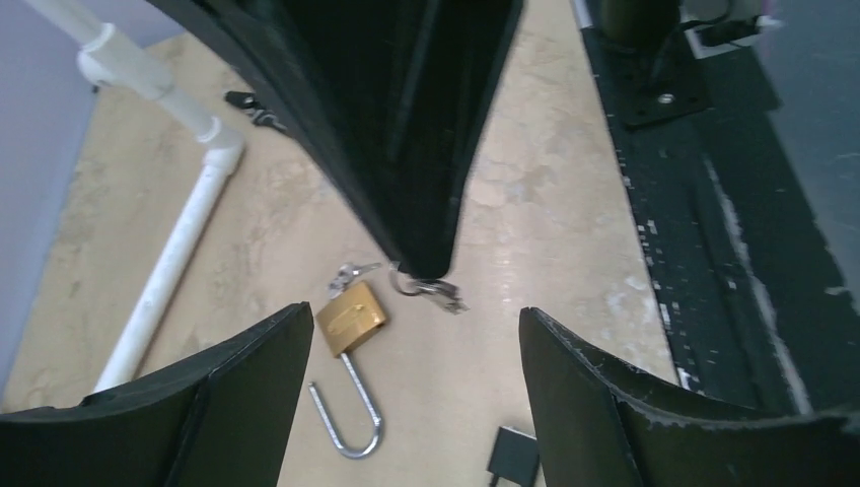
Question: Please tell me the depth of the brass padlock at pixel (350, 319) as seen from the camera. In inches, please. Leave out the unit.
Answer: 14.8

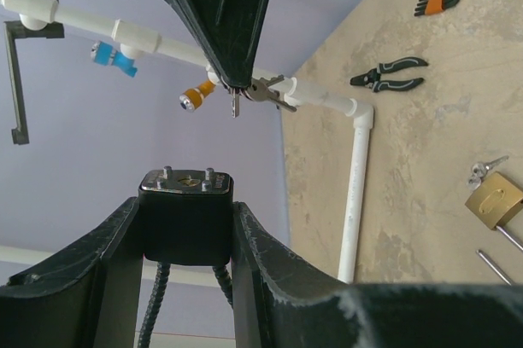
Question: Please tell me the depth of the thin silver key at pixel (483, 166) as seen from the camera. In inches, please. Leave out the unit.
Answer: 18.3

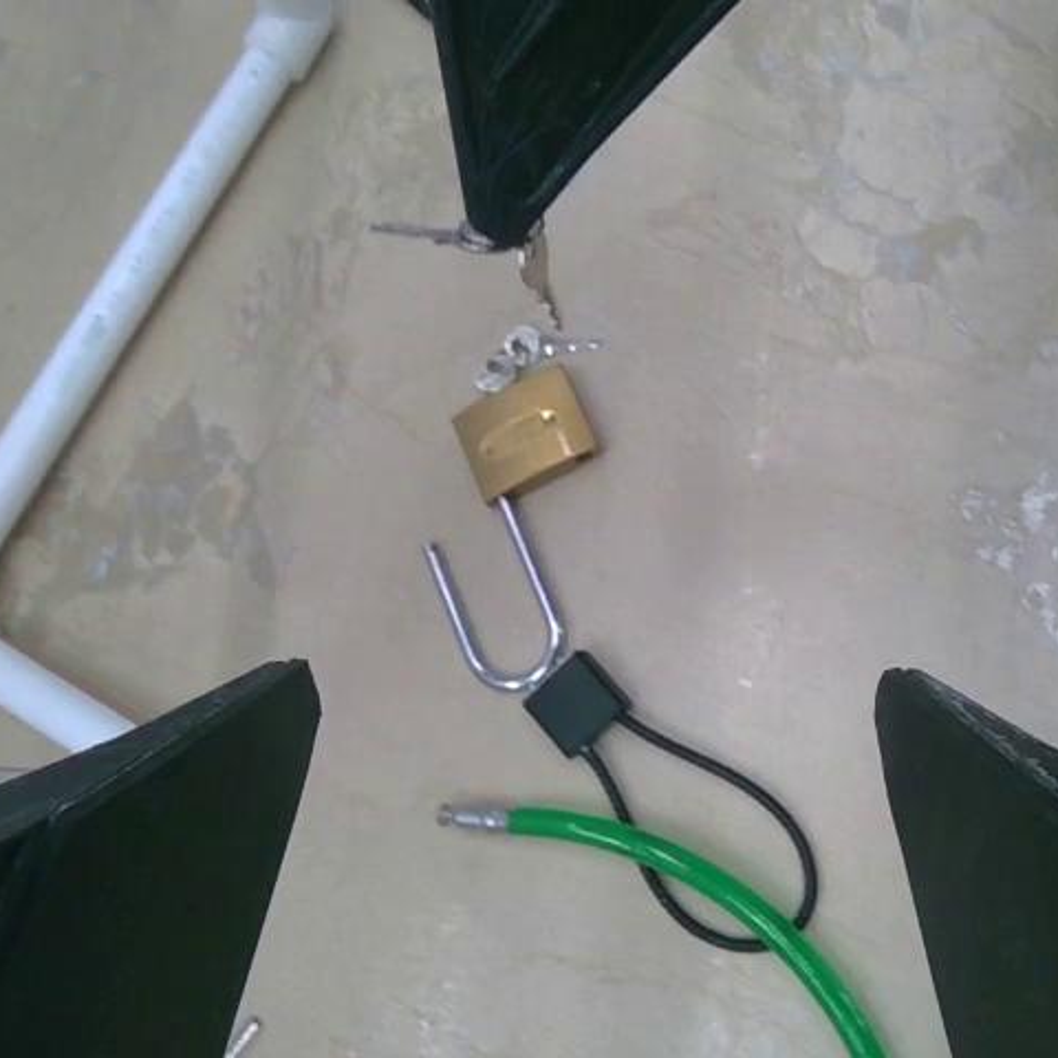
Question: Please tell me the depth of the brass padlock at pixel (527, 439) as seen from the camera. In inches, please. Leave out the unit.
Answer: 16.4

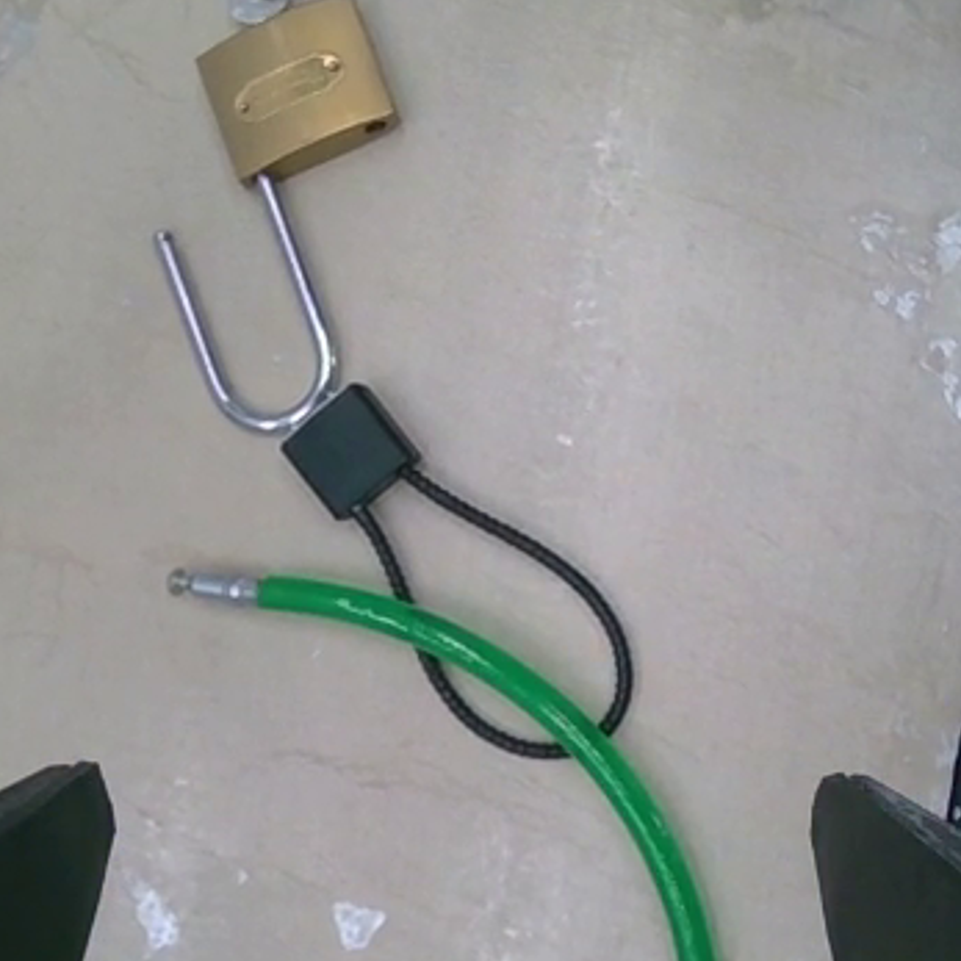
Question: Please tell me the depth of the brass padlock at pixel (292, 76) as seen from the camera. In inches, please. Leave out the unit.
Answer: 15.1

